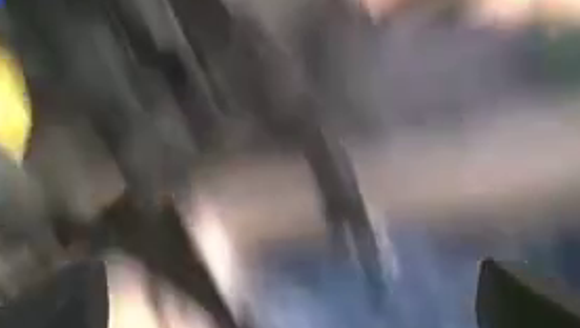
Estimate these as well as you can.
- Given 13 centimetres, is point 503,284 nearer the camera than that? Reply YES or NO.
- YES
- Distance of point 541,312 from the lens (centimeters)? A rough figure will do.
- 9 centimetres
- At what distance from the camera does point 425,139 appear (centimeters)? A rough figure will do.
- 66 centimetres
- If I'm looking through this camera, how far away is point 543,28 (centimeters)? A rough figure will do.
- 68 centimetres
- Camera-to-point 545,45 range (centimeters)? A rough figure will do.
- 66 centimetres
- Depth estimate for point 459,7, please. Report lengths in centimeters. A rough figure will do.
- 77 centimetres
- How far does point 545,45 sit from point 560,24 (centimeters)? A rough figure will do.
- 4 centimetres
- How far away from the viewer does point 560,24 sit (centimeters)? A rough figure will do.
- 69 centimetres
